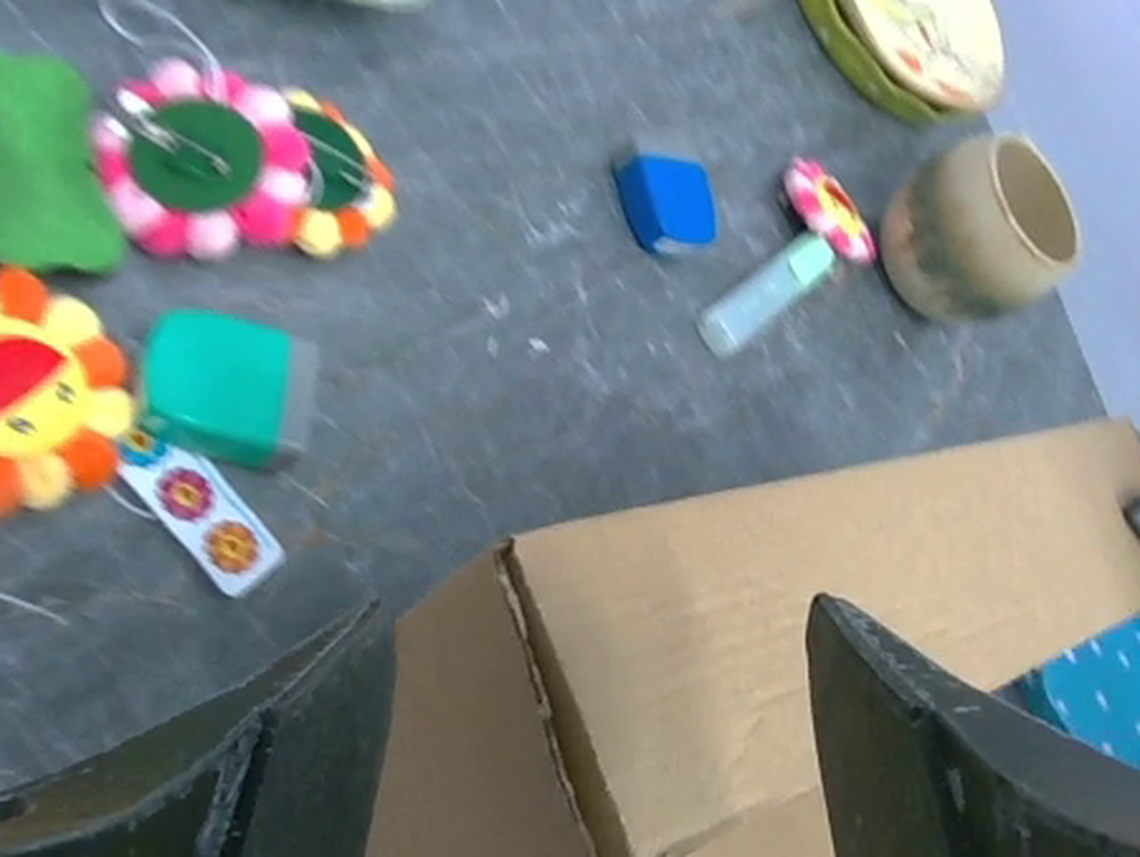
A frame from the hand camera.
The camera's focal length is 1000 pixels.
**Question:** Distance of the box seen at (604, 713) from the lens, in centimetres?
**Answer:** about 16.4 cm

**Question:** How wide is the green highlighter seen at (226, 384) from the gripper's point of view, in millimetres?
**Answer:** about 51 mm

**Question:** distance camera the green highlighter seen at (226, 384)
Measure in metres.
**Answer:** about 0.309 m

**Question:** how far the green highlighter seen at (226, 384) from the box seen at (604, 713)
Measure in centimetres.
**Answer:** about 20.0 cm

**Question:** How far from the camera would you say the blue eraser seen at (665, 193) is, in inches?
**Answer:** about 18.3 in

